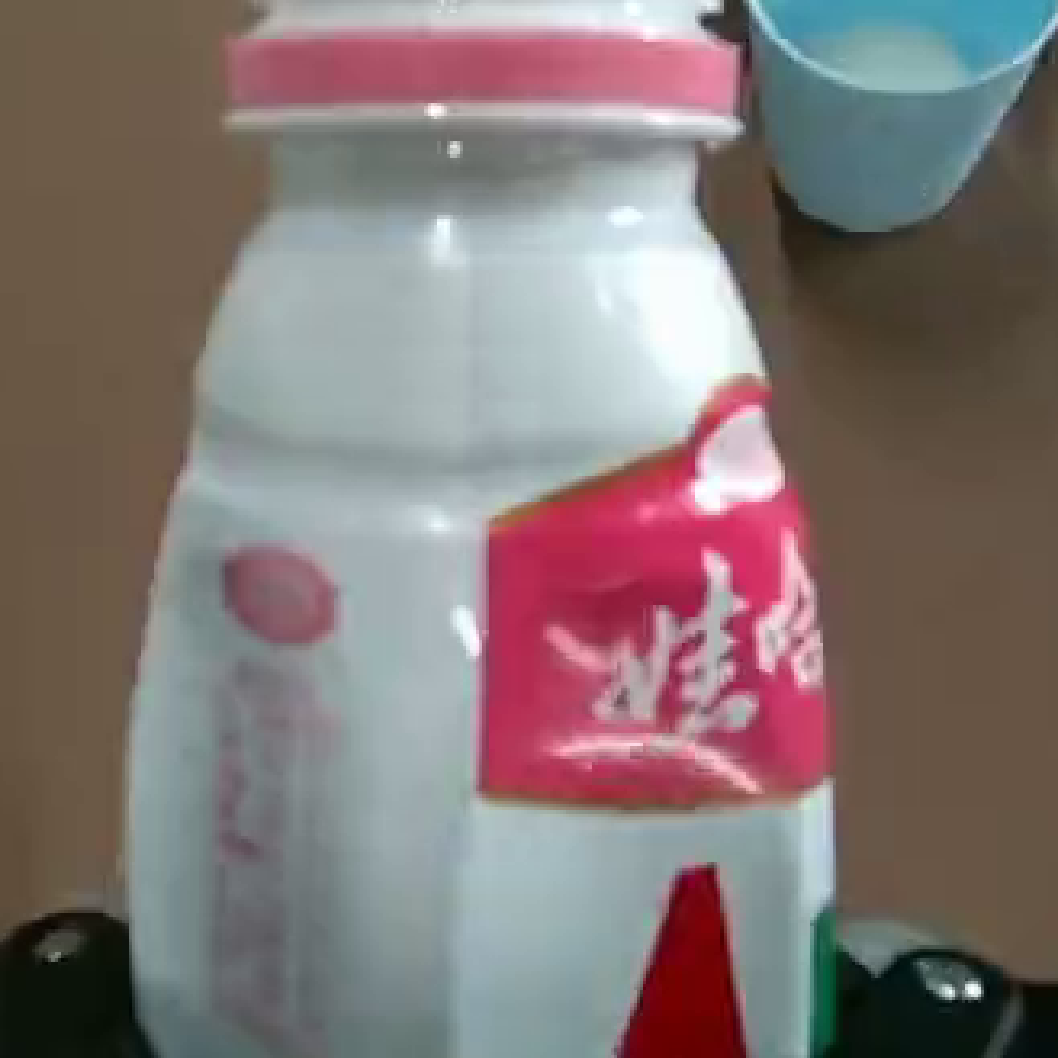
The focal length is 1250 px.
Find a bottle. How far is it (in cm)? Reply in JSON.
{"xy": [480, 799], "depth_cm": 8.5}
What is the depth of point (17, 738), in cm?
33.1
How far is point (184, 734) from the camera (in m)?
0.094
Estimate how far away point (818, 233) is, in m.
0.355
